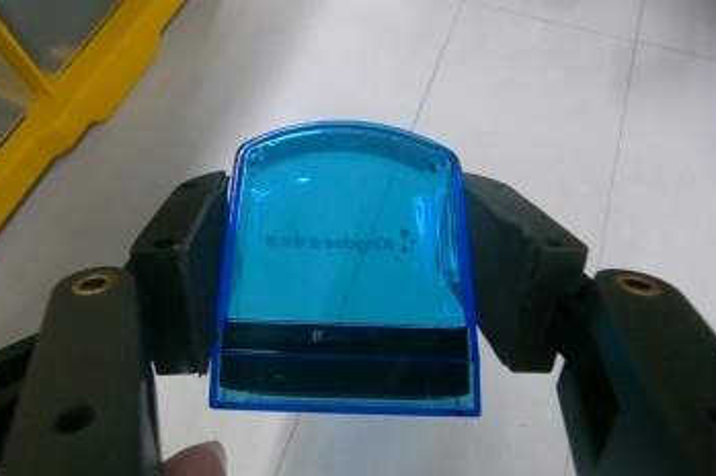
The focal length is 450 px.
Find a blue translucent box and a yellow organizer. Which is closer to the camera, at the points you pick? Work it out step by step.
Blue translucent box: at (347, 321), depth ≈ 9.0 cm
Yellow organizer: at (64, 85), depth ≈ 20.1 cm
Depths: 9.0 < 20.1
Closer to the camera: blue translucent box
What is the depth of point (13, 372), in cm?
7.3
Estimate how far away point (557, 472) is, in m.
0.15
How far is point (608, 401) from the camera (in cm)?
6.9
